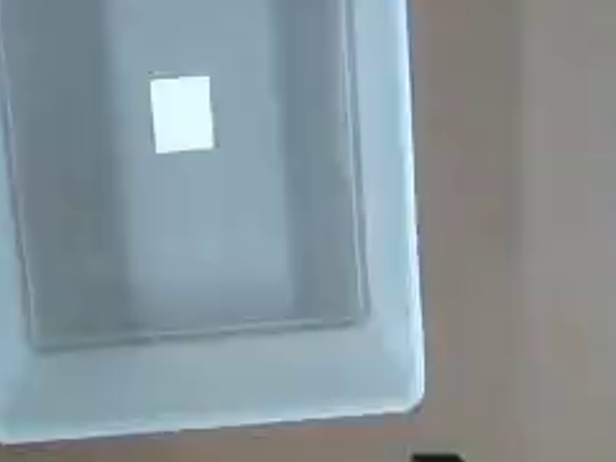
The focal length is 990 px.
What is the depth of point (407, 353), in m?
0.540
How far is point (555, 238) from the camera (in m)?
0.618
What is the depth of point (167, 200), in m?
0.617
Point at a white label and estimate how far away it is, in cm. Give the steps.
Position in the image: (182, 100)
Edges: (178, 76), (184, 150)
Apparent size = √((184 - 178)² + (150 - 76)²) = 74 px
Actual size ≈ 4.6 cm
Distance = focal length · actual size / apparent size = 990 · 4.6 / 74 = 61.5 cm
